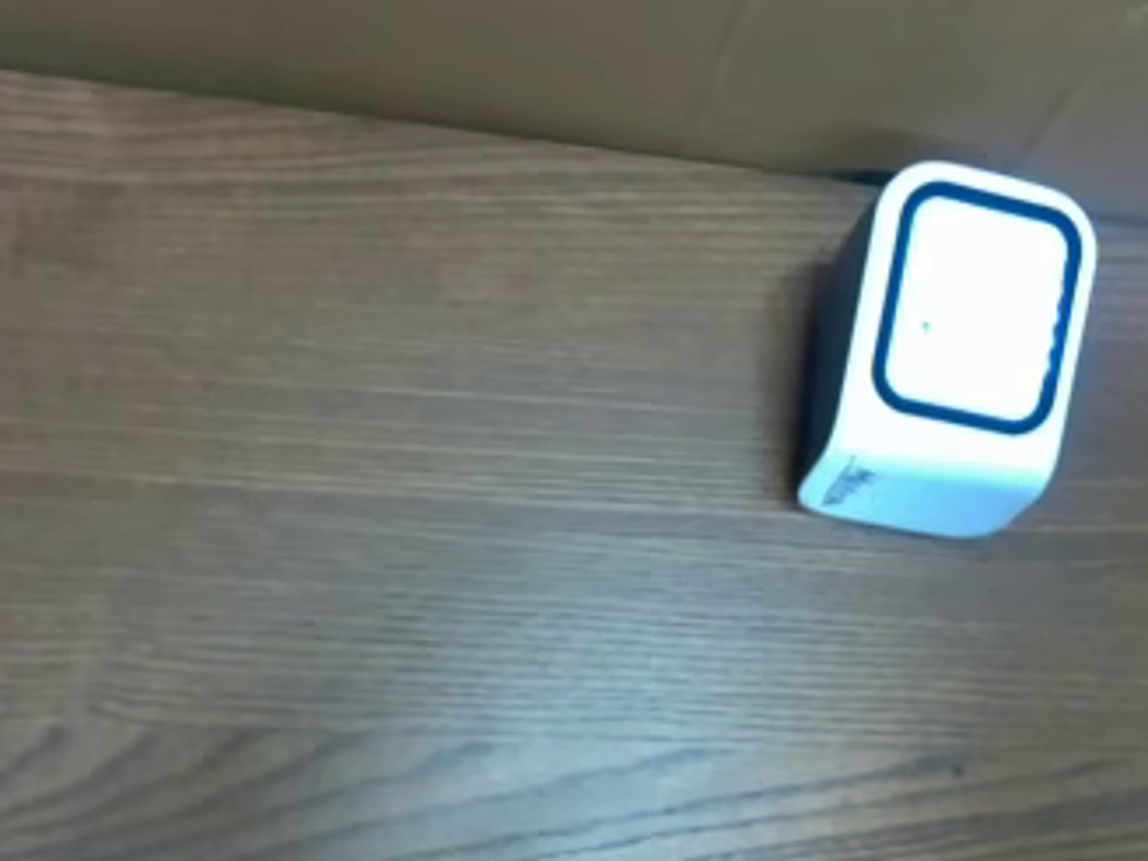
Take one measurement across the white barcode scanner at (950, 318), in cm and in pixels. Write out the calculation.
Actual size ~ 13.8 cm
Endpoints: (908, 531), (979, 174)
Size in pixels = sqrt((979 - 908)**2 + (531 - 174)**2) = 364 px
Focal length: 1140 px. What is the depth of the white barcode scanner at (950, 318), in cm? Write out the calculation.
Depth = focal length * actual size / size in pixels = 1140 * 13.8 / 364 = 43.2 cm
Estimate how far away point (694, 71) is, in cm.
45.1
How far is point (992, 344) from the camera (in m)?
0.420
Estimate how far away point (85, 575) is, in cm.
40.4
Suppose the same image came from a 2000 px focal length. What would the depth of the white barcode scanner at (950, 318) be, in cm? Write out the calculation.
Depth = focal length * actual size / size in pixels = 2000 * 13.8 / 364 = 75.8 cm
